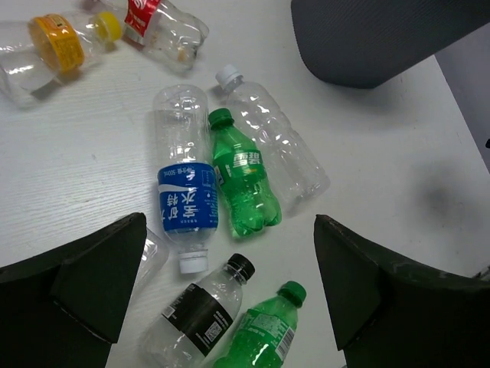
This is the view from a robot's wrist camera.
If you numbered the yellow screw cap at (109, 31) and the green bottle at (254, 206) from right to left, which would get number 1: the yellow screw cap at (109, 31) or the green bottle at (254, 206)? -> the green bottle
To place a caption next to the yellow screw cap at (109, 31) inside the gap between the yellow screw cap at (109, 31) and the gripper, should it sit to the left or right of the yellow screw cap at (109, 31)? -> right
